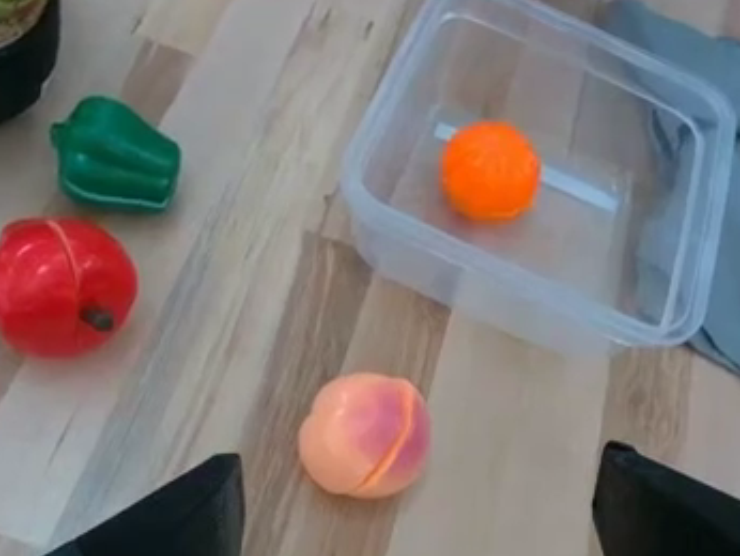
L/R offset from the jaws to the orange toy fruit located at column 488, row 163 (cm; count left as positive):
-5.8
Wrist-cam up/down from the gripper axis toward the orange toy fruit located at column 488, row 163:
up
fingertip plane to the red fruit located at column 60, row 268 (cm):
16.5
axial distance tip to the orange toy fruit located at column 488, row 163 (cm):
26.4
the red fruit located at column 60, row 268 L/R of the fingertips:
left
